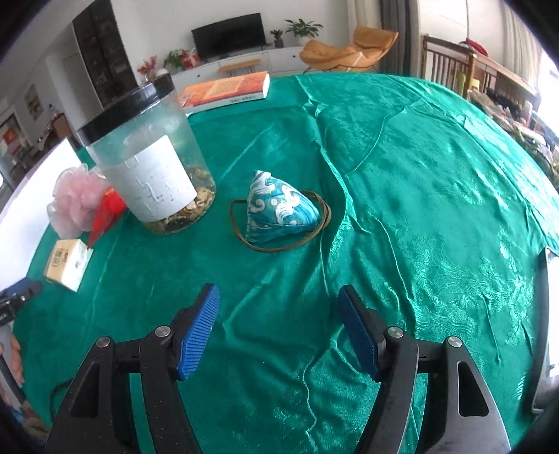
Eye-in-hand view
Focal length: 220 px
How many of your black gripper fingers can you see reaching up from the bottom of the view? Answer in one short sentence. Two black gripper fingers are visible.
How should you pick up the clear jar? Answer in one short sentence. Grip it gently but firmly around its sides and keep it upright, as it may be breakable.
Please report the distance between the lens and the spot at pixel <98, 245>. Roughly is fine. 0.19 m
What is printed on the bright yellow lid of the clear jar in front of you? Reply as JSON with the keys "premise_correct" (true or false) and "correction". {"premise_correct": false, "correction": "The lid of the clear jar is black, not bright yellow."}
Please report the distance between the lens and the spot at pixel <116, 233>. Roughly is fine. 0.19 m
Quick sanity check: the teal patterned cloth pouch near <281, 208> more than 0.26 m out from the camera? Nope
